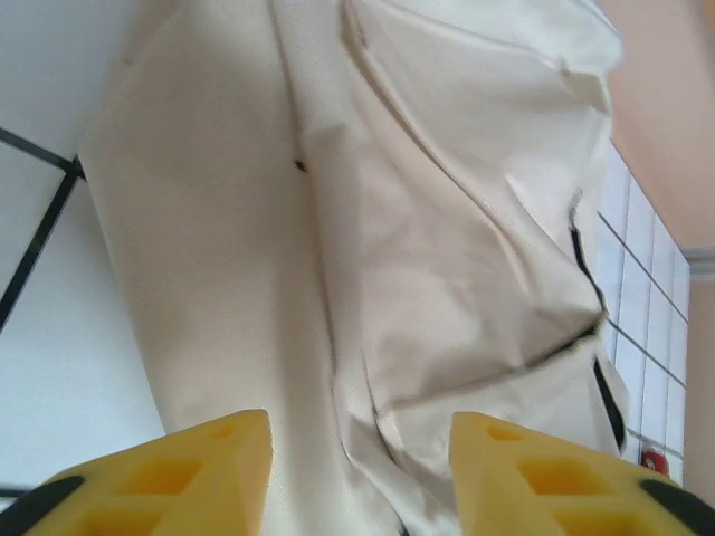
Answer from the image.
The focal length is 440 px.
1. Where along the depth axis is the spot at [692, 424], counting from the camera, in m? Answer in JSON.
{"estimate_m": 0.660}
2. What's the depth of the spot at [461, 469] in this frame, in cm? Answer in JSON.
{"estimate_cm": 8.6}
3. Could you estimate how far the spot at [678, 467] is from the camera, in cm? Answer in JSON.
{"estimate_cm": 60.7}
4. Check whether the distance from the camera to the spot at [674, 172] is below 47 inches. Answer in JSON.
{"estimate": true}
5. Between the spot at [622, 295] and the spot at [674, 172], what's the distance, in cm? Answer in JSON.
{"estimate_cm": 20.2}
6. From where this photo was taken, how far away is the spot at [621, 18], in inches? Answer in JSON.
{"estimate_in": 15.5}
